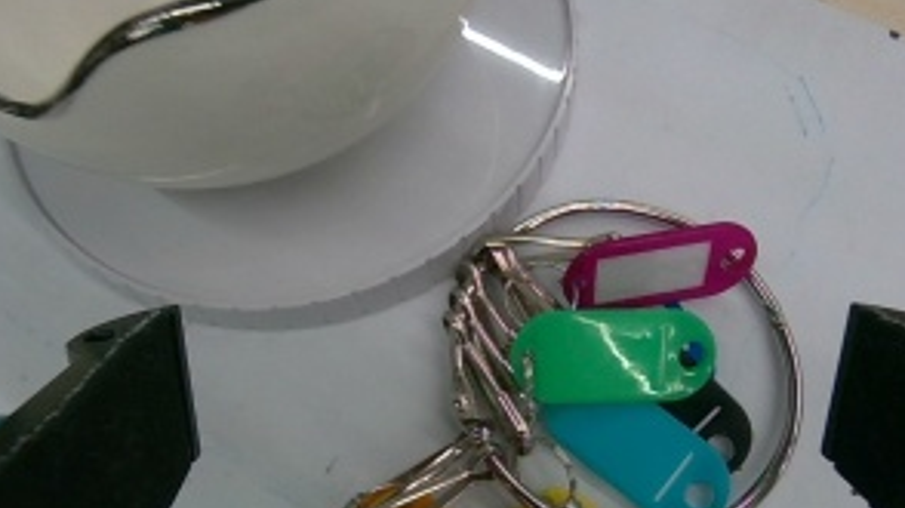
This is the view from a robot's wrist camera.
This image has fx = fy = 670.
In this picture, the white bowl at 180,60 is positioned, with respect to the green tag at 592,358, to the left.
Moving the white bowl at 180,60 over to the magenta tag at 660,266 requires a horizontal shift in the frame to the right.
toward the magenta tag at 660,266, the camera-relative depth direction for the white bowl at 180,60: farther
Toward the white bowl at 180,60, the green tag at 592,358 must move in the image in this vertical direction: up.
